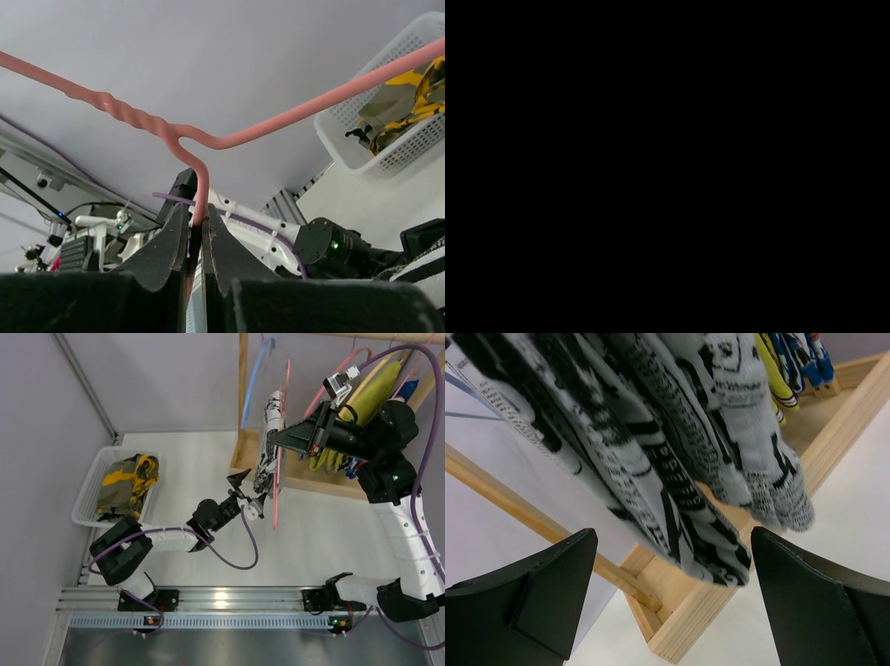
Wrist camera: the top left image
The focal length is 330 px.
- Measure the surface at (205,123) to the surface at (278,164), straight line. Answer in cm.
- Roughly 25.2 cm.
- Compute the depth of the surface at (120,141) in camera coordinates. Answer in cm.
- Maybe 84.1 cm.
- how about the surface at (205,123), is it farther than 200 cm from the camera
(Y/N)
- N
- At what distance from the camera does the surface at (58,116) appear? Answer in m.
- 0.779 m from the camera.
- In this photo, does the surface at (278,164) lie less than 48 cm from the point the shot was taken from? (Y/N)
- N
